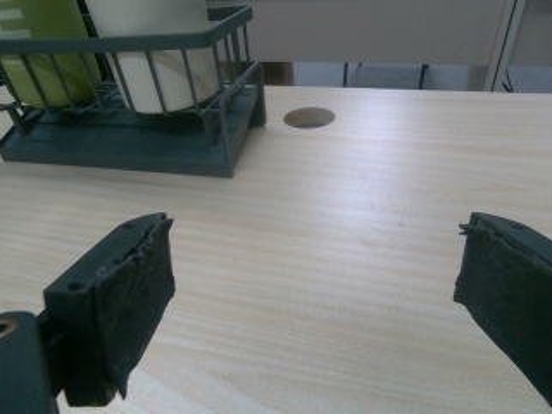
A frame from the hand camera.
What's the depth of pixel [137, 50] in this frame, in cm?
Estimated at 24.7 cm.
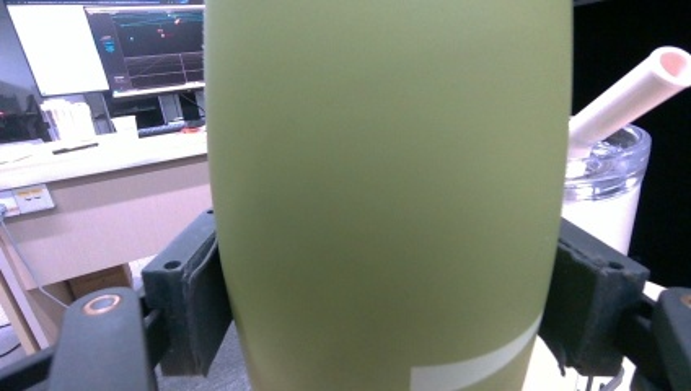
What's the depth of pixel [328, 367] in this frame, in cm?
Estimated at 6.4 cm.
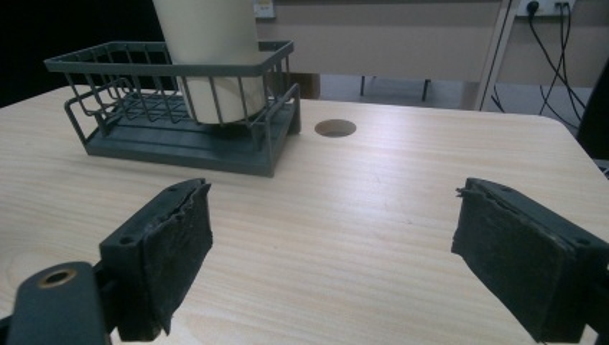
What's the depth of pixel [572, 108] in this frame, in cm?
Estimated at 137.5 cm.
